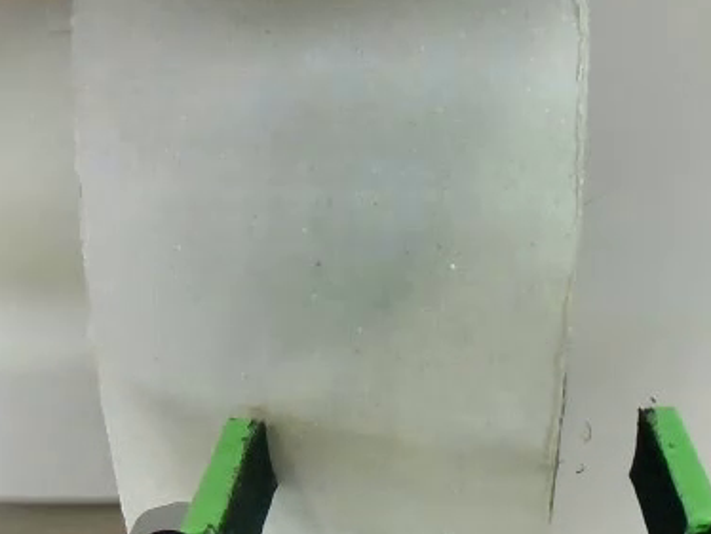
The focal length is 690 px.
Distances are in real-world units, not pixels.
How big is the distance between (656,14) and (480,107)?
22.1 cm

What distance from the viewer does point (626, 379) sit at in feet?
1.07

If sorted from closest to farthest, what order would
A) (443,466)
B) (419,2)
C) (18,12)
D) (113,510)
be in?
(419,2) < (443,466) < (18,12) < (113,510)

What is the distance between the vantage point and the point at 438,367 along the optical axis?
12.7 centimetres

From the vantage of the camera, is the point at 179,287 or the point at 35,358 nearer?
the point at 179,287

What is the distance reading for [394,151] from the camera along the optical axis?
120 millimetres

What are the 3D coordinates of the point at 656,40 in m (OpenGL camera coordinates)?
(0.137, 0.104, -0.282)

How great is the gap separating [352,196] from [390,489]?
6.1cm

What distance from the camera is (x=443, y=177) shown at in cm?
11.8

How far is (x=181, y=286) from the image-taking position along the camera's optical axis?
14.3 cm

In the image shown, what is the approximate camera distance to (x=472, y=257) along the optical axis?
120 millimetres

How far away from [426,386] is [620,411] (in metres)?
0.24

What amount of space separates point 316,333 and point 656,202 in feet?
0.75

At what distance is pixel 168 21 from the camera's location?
130 millimetres

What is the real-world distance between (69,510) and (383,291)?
0.25 metres

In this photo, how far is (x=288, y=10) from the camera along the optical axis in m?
0.12

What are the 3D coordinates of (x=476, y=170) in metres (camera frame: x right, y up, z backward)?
(0.021, 0.017, -0.116)

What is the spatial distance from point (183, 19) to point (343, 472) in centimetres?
9.8

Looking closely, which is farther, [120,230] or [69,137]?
[69,137]

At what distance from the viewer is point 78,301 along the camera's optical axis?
0.27 metres

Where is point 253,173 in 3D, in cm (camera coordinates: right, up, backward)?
(-2.0, 1.8, -13.1)

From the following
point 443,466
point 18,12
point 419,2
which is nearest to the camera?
point 419,2

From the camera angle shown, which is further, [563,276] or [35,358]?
[35,358]
